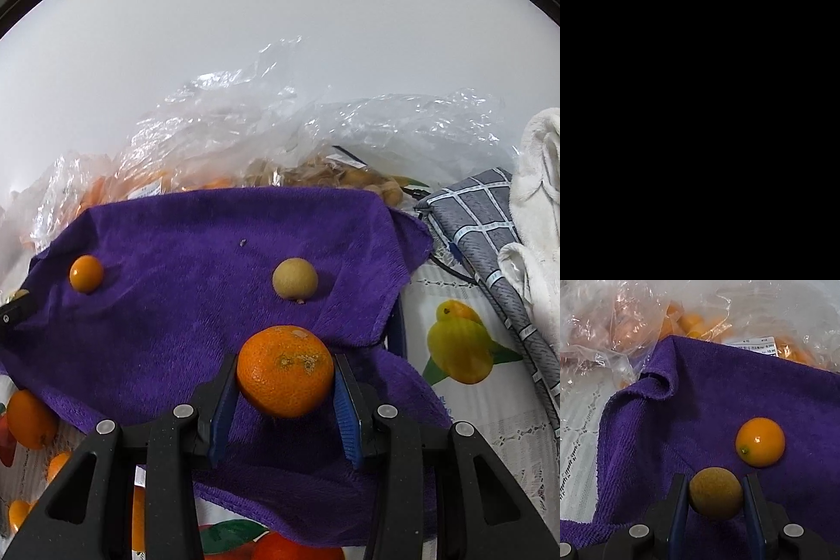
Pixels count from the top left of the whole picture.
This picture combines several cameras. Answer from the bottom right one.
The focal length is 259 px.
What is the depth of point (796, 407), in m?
0.241
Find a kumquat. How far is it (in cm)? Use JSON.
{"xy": [760, 442], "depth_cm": 16.4}
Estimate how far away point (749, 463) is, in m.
0.170
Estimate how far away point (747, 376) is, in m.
0.234
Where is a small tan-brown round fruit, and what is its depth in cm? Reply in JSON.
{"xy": [716, 492], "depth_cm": 10.9}
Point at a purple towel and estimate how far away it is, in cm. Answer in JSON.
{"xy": [824, 398], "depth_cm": 24.9}
